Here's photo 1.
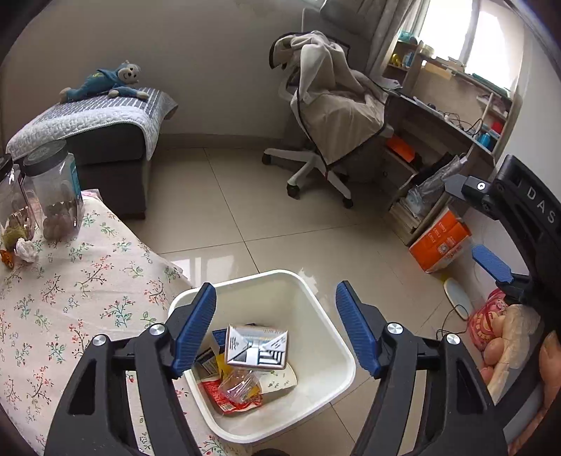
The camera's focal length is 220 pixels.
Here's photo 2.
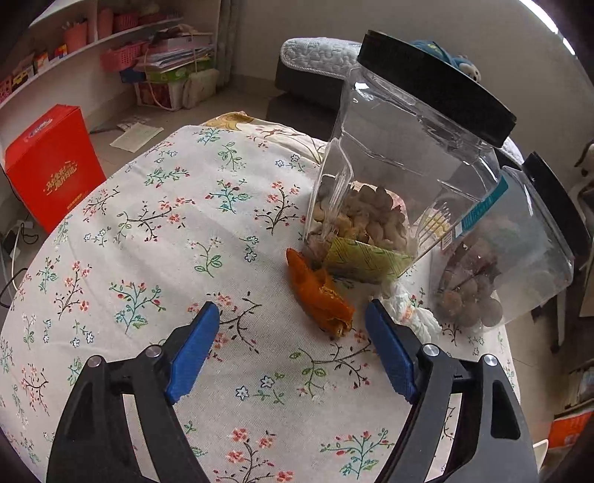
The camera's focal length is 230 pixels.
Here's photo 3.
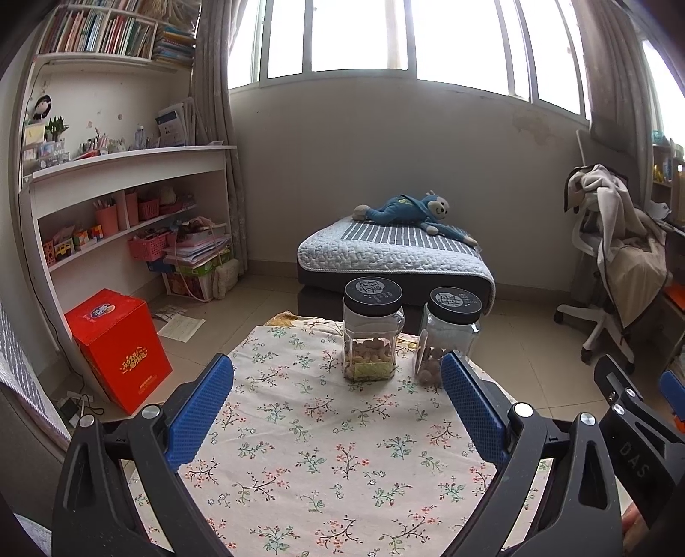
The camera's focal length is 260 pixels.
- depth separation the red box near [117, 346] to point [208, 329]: 48 cm
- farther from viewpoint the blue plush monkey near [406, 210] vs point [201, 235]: point [201, 235]
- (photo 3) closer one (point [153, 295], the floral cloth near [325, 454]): the floral cloth near [325, 454]
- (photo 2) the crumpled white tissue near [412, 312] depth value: 14 cm
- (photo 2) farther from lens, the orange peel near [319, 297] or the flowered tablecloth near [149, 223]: the flowered tablecloth
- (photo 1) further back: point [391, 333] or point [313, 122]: point [313, 122]
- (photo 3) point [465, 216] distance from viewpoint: 114 cm
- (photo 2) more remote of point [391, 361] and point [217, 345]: point [217, 345]
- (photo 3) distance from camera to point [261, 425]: 36 cm
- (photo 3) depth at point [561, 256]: 106 cm
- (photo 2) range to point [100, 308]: 13 cm
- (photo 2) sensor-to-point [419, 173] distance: 9 cm
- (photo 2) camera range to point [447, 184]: 9 cm
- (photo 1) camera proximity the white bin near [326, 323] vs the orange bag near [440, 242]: the white bin
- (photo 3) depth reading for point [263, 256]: 146 cm
